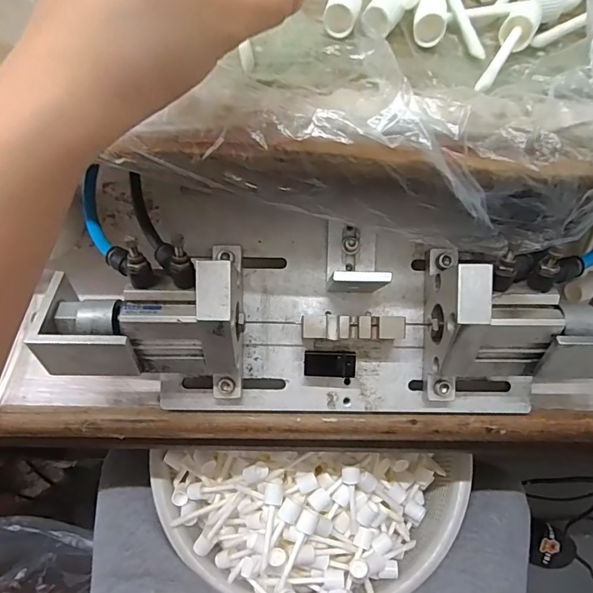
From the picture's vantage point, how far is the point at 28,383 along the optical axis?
34.6 centimetres

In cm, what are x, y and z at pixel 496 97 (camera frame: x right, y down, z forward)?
(10.1, -9.8, 23.9)

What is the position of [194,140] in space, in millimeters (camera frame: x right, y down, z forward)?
(-53, -78, 241)

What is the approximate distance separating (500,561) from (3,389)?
0.506m

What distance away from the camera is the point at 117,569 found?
427 mm

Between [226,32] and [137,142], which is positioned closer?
[226,32]

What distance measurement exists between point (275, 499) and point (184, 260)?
0.263 meters

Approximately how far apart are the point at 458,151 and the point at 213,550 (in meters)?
0.444

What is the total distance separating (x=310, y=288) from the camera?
0.332 metres

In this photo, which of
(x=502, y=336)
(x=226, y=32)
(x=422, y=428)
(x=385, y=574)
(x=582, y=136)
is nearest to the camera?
(x=226, y=32)

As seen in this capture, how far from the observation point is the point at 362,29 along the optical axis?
27.6 cm

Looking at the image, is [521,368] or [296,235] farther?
[296,235]

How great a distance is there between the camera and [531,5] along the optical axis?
278 mm

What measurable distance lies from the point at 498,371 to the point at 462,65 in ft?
0.622

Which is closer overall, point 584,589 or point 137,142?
point 137,142

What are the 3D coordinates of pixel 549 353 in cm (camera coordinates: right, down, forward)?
(16.0, 3.8, 27.7)

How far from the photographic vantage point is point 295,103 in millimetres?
235

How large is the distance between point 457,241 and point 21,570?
706 mm

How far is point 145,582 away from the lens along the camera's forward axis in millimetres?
408

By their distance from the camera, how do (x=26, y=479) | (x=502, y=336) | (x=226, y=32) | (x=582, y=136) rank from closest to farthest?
(x=226, y=32), (x=582, y=136), (x=502, y=336), (x=26, y=479)

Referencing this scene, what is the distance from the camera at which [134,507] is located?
474mm

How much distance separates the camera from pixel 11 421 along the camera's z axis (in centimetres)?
32.5

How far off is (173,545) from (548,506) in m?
0.832
